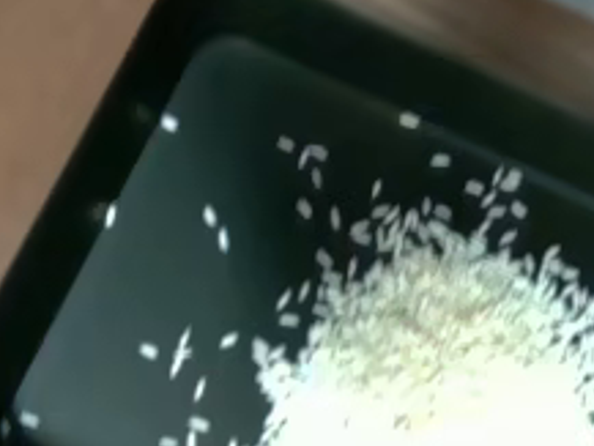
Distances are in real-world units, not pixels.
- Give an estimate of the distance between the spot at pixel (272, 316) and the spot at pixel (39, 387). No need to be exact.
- 8 centimeters
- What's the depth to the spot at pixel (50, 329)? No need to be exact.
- 30 centimeters
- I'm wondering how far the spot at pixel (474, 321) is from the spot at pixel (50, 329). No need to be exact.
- 14 centimeters
